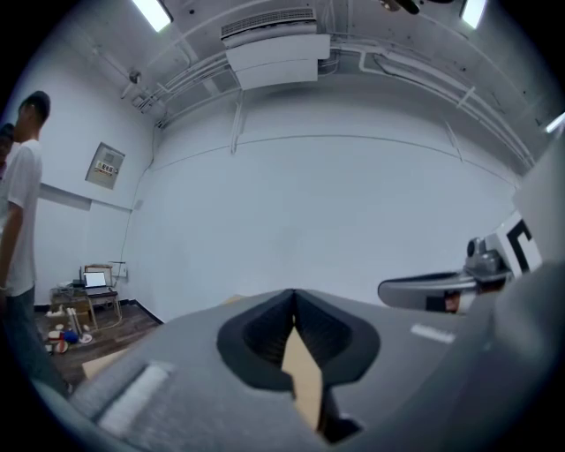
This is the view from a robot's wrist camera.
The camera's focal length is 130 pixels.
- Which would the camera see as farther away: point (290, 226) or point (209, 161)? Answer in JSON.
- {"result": "point (209, 161)"}
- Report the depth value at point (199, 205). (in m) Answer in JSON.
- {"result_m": 1.070}
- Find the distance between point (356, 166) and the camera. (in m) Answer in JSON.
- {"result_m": 0.907}
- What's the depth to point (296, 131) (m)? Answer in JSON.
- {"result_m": 1.032}
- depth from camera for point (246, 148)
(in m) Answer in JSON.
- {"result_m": 1.080}
